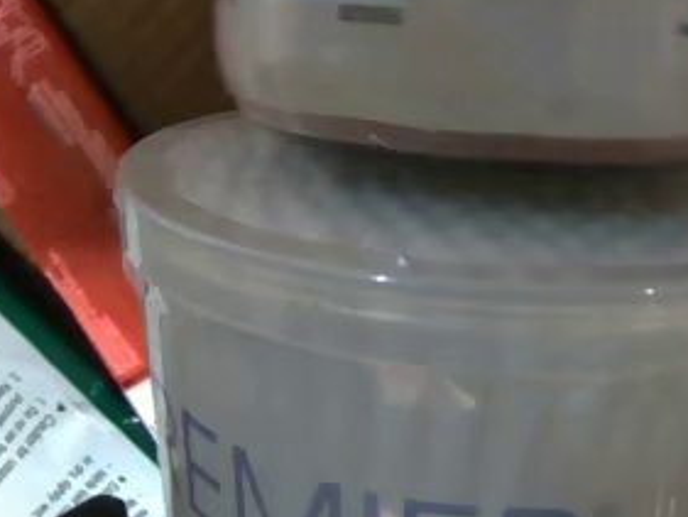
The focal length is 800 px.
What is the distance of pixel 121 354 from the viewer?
0.501ft

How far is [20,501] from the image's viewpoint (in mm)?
175

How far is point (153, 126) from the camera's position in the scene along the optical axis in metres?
0.153

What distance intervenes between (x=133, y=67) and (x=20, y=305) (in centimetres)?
5.4

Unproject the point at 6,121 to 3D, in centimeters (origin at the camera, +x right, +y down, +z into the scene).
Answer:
(-6.0, -2.5, 15.2)

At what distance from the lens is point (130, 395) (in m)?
0.156

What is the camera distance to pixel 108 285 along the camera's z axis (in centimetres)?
15.1

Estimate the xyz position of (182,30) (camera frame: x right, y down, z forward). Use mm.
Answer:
(-28, -40, 145)

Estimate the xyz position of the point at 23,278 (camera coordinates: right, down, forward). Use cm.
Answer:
(-6.5, 0.4, 17.2)

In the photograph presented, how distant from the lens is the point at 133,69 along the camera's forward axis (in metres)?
0.151

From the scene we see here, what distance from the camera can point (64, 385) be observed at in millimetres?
165

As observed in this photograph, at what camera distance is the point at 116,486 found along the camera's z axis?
16.7cm

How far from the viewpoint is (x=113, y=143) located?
15.2cm
